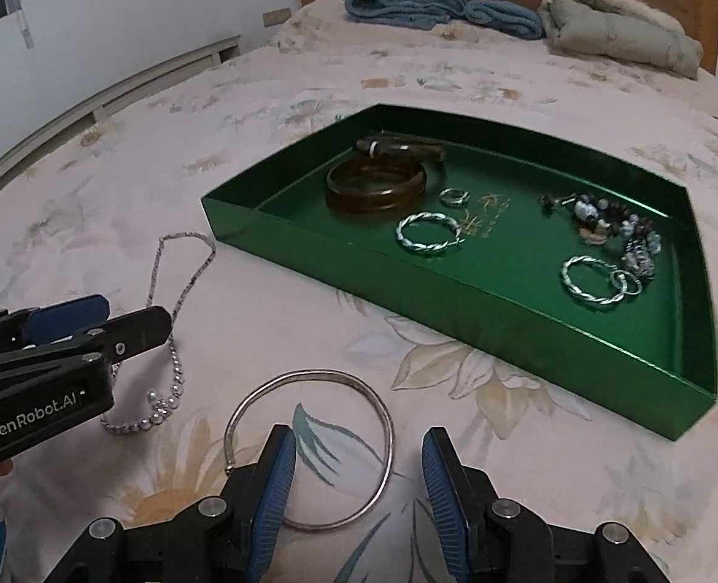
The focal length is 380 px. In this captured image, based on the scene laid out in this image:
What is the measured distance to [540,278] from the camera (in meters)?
0.192

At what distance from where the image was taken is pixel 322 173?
30.5 cm

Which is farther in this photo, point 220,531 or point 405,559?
point 405,559

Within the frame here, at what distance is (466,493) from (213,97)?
86.0cm

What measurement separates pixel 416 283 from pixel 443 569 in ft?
0.376

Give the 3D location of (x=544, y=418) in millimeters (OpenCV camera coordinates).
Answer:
(74, 49, 132)

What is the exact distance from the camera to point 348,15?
3.715 ft

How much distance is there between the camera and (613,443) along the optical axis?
0.118 m

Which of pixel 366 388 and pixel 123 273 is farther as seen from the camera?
pixel 123 273

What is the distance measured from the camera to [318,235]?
0.605 feet

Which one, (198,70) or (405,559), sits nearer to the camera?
(405,559)

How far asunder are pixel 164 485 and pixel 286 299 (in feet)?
0.364

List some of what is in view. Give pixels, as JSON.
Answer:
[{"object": "thin silver bangle", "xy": [311, 453]}]

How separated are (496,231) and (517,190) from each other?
6.3 centimetres

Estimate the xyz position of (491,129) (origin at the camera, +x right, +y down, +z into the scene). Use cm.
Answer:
(11.6, -14.6, 30.1)

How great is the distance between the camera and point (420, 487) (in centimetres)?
12.1

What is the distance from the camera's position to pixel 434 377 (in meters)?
0.154

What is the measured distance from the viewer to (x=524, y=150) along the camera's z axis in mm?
293
